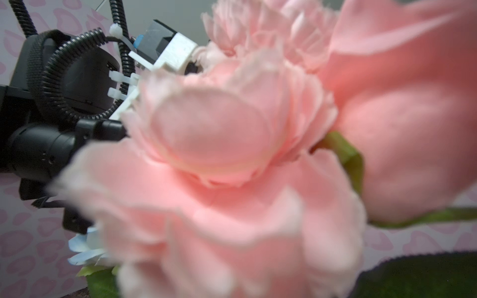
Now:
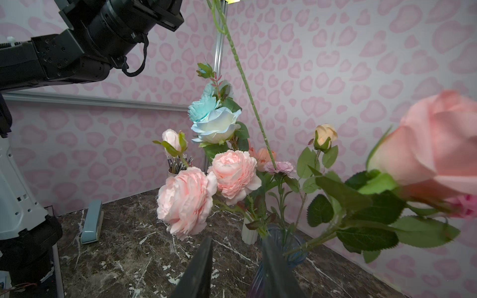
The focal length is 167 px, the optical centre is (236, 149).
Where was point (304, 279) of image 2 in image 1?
out of view
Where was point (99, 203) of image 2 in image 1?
out of view
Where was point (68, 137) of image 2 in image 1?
out of view
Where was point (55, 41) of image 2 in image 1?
moved
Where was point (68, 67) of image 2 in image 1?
moved
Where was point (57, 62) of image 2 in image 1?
moved
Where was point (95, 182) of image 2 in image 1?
out of view
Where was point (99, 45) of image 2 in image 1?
moved
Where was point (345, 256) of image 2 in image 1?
out of view
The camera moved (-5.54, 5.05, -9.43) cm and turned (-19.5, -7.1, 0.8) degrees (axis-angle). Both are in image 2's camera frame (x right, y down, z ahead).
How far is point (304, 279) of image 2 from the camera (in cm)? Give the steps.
Same point in image 1: out of view, so can't triangulate
Depth by eye ≈ 52.5 cm
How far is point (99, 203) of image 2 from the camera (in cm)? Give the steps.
Same point in image 1: out of view, so can't triangulate
Depth by eye ≈ 60.1 cm
